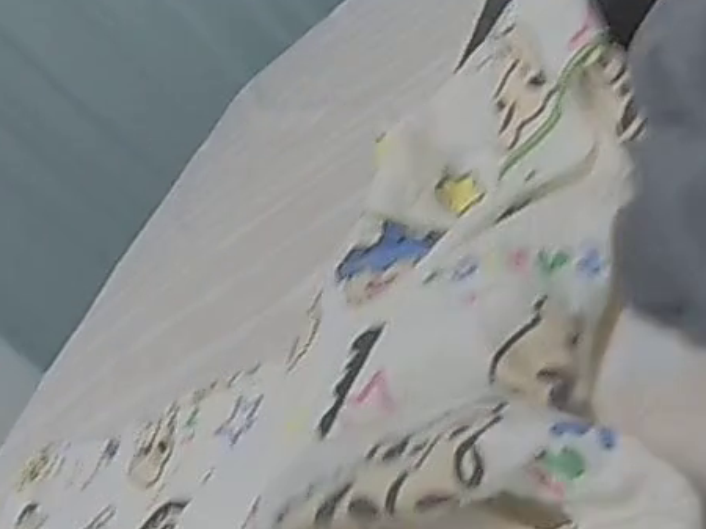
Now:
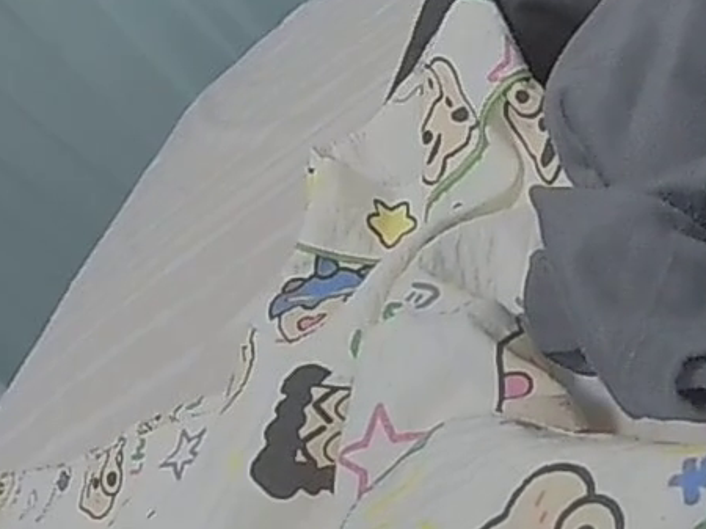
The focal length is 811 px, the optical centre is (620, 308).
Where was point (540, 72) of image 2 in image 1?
[623, 36]
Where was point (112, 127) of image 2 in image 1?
[159, 113]
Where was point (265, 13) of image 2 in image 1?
[315, 2]
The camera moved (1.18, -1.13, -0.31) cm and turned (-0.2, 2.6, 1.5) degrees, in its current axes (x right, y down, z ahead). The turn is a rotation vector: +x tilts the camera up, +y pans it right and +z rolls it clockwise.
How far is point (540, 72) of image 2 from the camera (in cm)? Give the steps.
Same point in image 1: (623, 36)
Lens distortion: too large to triangulate
Estimated depth ≈ 28.3 cm
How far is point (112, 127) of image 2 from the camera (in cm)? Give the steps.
Same point in image 1: (159, 113)
Lens distortion: too large to triangulate
Estimated depth ≈ 155.3 cm
